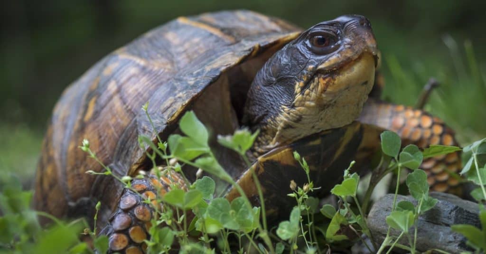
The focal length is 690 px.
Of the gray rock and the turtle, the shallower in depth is the gray rock.
